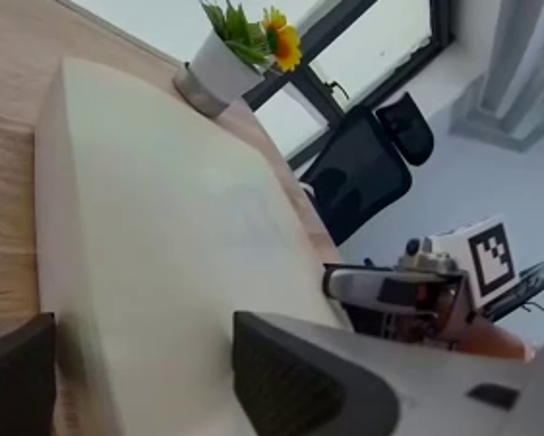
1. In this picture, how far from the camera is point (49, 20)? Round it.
Roughly 22 centimeters
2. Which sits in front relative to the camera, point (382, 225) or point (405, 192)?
Point (405, 192)
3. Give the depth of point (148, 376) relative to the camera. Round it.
Roughly 8 centimeters
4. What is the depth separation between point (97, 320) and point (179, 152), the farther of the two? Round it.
Roughly 6 centimeters
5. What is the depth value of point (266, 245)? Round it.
Roughly 16 centimeters
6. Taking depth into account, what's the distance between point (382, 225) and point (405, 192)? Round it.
Roughly 120 centimeters
